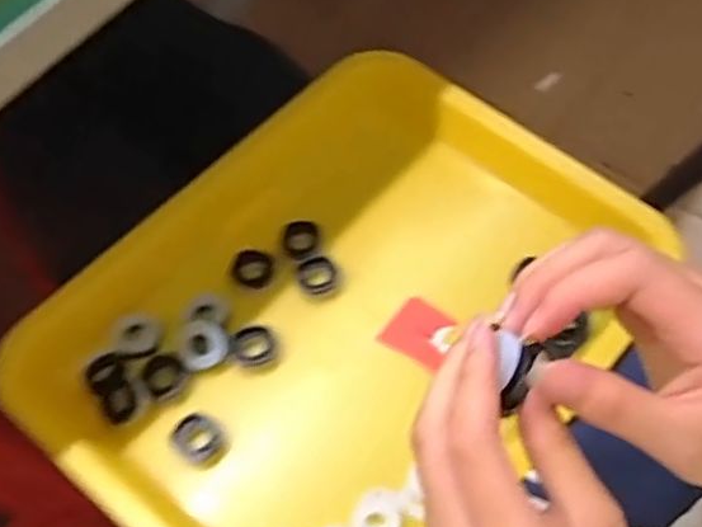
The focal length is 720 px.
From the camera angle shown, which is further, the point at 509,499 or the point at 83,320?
the point at 83,320

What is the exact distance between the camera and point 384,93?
1.620 ft

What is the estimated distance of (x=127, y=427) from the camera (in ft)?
1.309

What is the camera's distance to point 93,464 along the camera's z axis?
0.362m

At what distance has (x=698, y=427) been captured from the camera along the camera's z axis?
0.228 meters

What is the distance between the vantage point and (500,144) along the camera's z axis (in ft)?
1.538

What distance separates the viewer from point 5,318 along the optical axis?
1.971 ft

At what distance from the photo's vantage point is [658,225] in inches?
16.74

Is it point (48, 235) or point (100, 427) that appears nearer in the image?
point (100, 427)

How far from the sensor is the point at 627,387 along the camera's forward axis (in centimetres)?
23.0

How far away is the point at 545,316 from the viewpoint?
9.25 inches

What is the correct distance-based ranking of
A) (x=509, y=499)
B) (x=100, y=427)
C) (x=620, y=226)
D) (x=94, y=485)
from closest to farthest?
(x=509, y=499)
(x=94, y=485)
(x=100, y=427)
(x=620, y=226)

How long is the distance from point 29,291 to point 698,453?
53.0cm

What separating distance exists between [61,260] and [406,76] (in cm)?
31.8

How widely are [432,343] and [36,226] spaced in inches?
13.62

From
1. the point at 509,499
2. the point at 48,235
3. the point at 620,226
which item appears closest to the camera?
the point at 509,499

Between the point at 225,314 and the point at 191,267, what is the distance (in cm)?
3.9

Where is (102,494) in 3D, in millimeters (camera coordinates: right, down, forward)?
(-122, 115, 353)

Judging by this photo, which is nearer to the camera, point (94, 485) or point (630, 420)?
point (630, 420)

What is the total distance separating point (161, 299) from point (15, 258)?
0.213 m

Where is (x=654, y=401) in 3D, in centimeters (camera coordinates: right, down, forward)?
(10.2, 4.6, 22.9)

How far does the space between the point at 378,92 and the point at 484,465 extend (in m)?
0.329

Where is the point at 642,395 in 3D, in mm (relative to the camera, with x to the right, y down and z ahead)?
(98, 44, 230)
